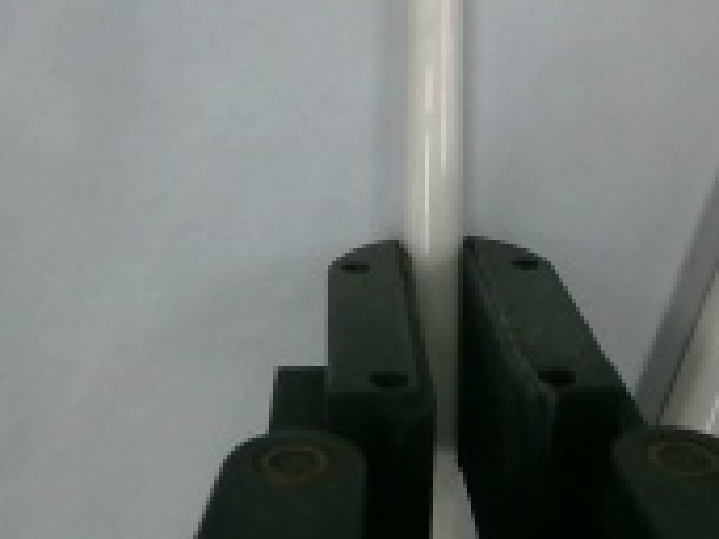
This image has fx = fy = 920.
Operator: the depth at pixel (98, 461) (inches)? Round it.
Robot: 4 inches
Operator: Pixel (195, 183) from pixel (603, 162), distance (inches)? Round it.
Robot: 2 inches
Operator: Check: pixel (271, 23) nearer than 6 inches to camera?
Robot: Yes
Operator: Range to pixel (552, 233) (inches)? Round it.
Robot: 4 inches
Operator: How far are pixel (359, 486) and pixel (552, 233) from each other (inches)? Round it.
Robot: 2 inches
Operator: How far back from the lens is pixel (195, 183) (inches)? Round it.
Robot: 4 inches
Operator: What's the distance between pixel (98, 461) and pixel (271, 23) (inches)? Round it.
Robot: 2 inches
